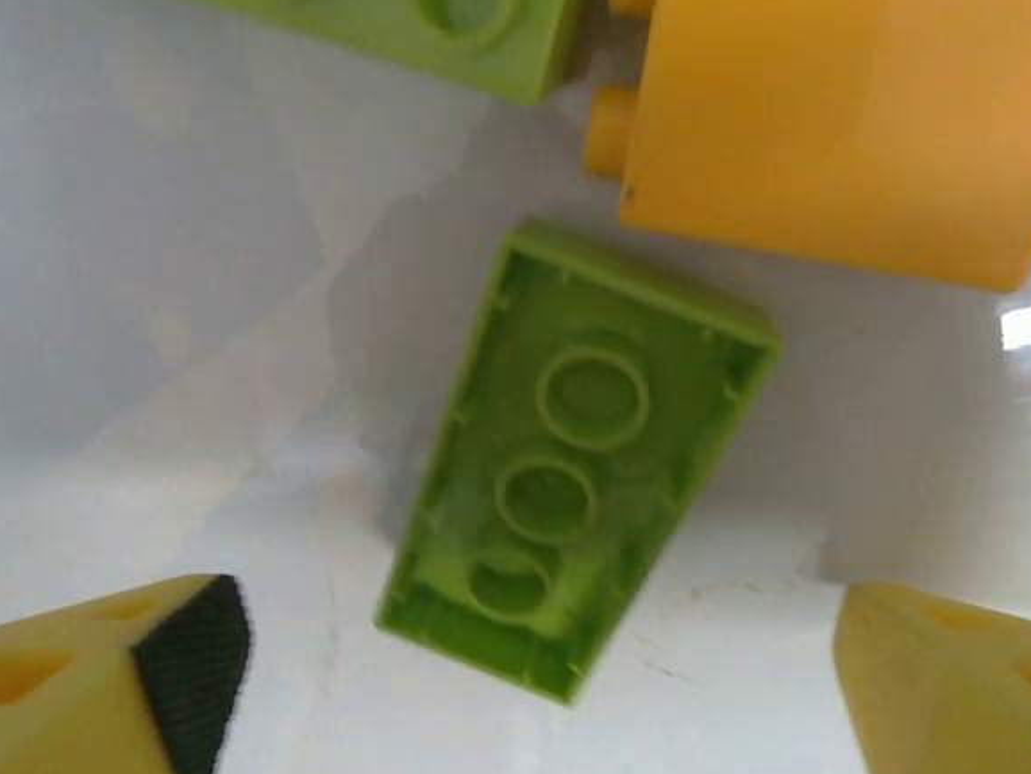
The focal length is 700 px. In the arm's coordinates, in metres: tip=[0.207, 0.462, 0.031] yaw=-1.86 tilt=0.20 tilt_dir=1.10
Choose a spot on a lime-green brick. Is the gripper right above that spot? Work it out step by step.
Lime-green brick: at (611, 376)
Where the gripper would land: (546, 592)
Error right in the picture ≈ 0.007 m
Error up in the picture ≈ 0.035 m
Picture right, in the arm's axes = (cos(yaw), sin(yaw)) = (cos(-1.86), sin(-1.86)) = (-0.285, -0.958)
Picture up, in the arm's axes = (-sin(yaw), cos(yaw)) = (0.958, -0.285)
Move = error right × picture right + error up × picture up = 0.007 × (-0.285, -0.958) + 0.035 × (0.958, -0.285) = (0.032, -0.017) m
New position = tip + move = (0.207, 0.462) + (0.032, -0.017) = (0.239, 0.445) m
Distance to move = √(0.032² + (-0.017)²) = 0.036 m
Lined up (within 0.02 m)? 0.036 ≥ 0.02, so no
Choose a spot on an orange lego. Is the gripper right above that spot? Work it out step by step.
Orange lego: at (881, 102)
Where the gripper would land: (546, 592)
Error right in the picture ≈ 0.030 m
Error up in the picture ≈ 0.065 m
Picture right, in the arm's axes = (cos(yaw), sin(yaw)) = (cos(-1.86), sin(-1.86)) = (-0.285, -0.958)
Picture up, in the arm's axes = (-sin(yaw), cos(yaw)) = (0.958, -0.285)
Move = error right × picture right + error up × picture up = 0.030 × (-0.285, -0.958) + 0.065 × (0.958, -0.285) = (0.054, -0.047) m
New position = tip + move = (0.207, 0.462) + (0.054, -0.047) = (0.261, 0.415) m
Distance to move = √(0.054² + (-0.047)²) = 0.072 m
Lined up (within 0.02 m)? 0.072 ≥ 0.02, so no
